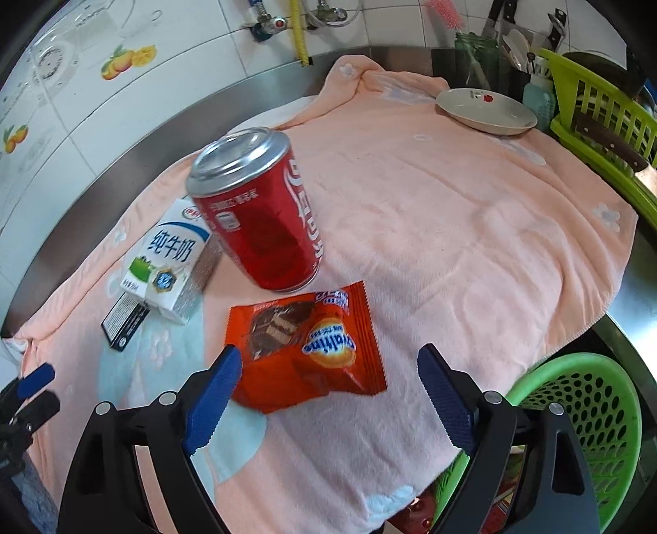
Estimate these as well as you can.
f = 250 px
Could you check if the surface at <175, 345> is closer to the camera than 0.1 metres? no
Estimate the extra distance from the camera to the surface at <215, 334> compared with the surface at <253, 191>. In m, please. around 0.076 metres
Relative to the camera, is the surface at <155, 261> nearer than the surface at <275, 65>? yes
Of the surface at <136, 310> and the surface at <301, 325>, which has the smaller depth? the surface at <301, 325>
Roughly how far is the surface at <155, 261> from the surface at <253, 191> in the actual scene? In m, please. around 0.135 metres
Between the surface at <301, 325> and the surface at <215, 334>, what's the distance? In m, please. around 0.087 metres
